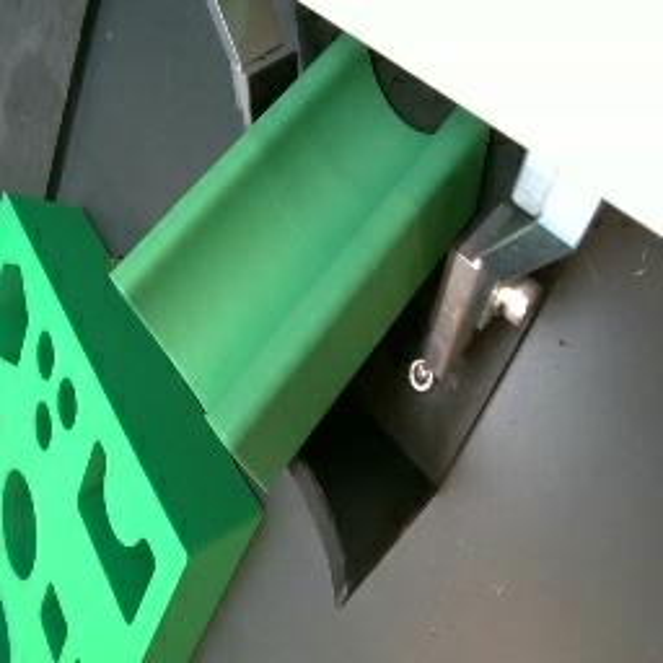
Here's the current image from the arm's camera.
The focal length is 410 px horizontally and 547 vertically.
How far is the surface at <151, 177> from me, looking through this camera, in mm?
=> 257 mm
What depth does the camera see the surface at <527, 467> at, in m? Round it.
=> 0.14 m
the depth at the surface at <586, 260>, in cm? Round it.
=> 13 cm
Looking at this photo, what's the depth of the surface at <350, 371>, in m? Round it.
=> 0.12 m
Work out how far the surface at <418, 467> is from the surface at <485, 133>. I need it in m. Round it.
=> 0.09 m
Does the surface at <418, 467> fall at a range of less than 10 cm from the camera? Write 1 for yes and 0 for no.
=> 0
